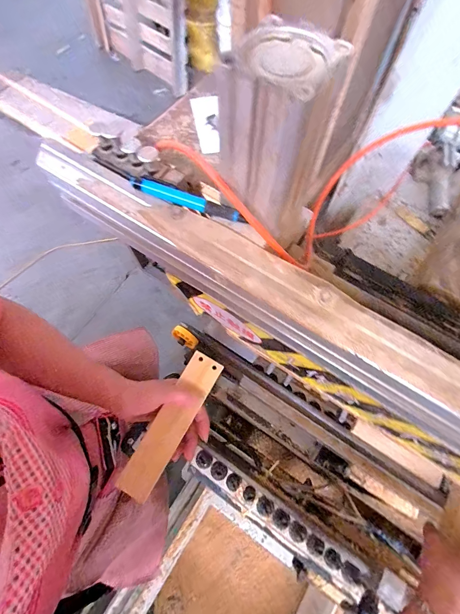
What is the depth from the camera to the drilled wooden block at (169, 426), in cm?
35.9
